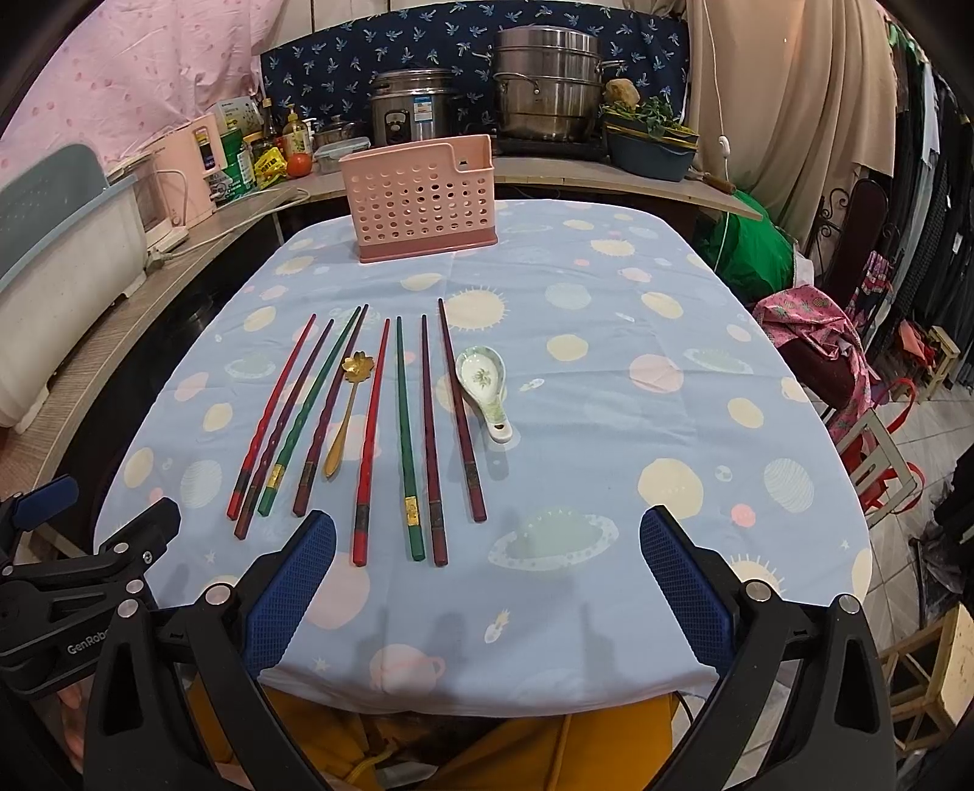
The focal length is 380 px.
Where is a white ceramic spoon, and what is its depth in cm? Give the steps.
Position in the image: (483, 383)
Edges: (468, 402), (505, 389)
Apparent size = sqrt((505 - 468)**2 + (402 - 389)**2) = 39 px
Real size ~ 3.0 cm
Depth = focal length * real size / apparent size = 380 * 3.0 / 39 = 29.2 cm
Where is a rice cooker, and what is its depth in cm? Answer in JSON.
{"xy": [414, 112], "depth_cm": 73.3}
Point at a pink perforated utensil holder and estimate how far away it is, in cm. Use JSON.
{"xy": [420, 198], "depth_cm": 40.5}
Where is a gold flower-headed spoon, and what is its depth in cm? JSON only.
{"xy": [343, 414], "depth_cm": 27.6}
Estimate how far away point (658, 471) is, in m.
0.230
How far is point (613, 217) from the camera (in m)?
0.546
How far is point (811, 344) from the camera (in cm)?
73.7
